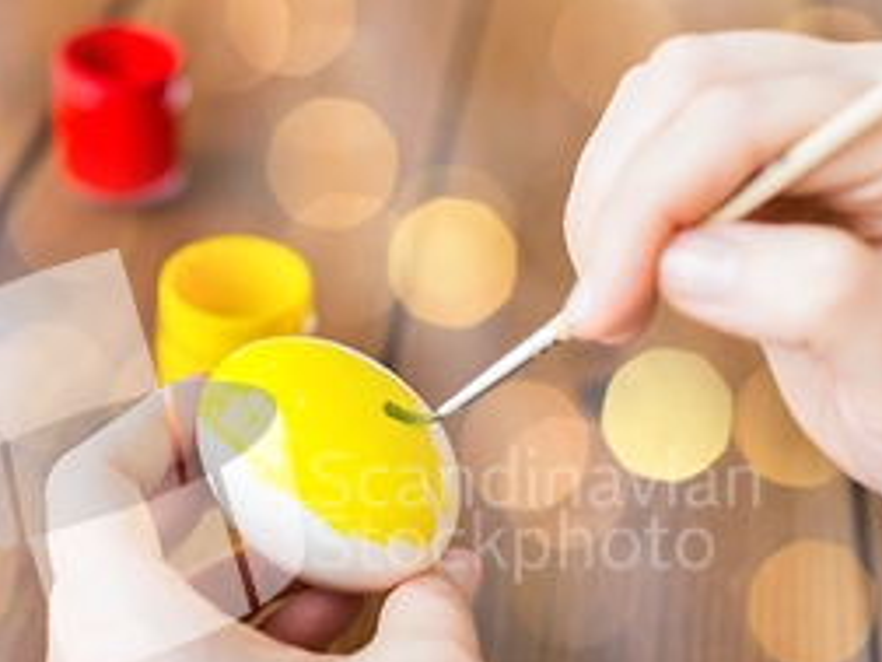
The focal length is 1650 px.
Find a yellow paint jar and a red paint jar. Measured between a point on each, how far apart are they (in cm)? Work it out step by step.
Yellow paint jar: at (229, 302), depth ≈ 32.8 cm
Red paint jar: at (120, 113), depth ≈ 35.9 cm
Offset across the image ≈ 5.1 cm
Depth offset = 35.9 - 32.8 = 3.1 cm
Total distance = √(offset across the image² + depth offset²) = √(5.1² + 3.1²) = 6.0 cm
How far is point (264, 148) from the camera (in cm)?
39.4
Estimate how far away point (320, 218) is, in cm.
37.4
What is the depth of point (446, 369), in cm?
33.5
